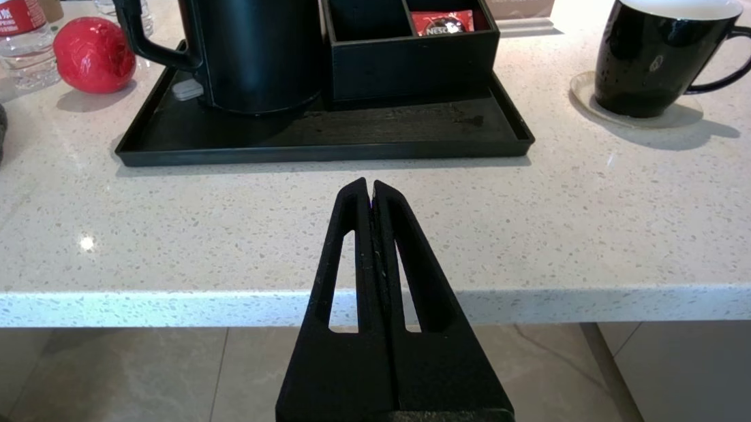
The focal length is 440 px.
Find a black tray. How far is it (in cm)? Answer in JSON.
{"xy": [181, 133], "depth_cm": 42.2}
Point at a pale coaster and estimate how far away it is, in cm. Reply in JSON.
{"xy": [683, 113], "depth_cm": 42.1}
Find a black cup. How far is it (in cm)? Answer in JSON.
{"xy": [672, 21], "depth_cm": 34.8}
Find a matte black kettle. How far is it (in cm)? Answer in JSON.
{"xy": [251, 57], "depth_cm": 39.9}
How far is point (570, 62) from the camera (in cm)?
50.8
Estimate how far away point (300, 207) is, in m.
0.348
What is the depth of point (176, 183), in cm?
37.4
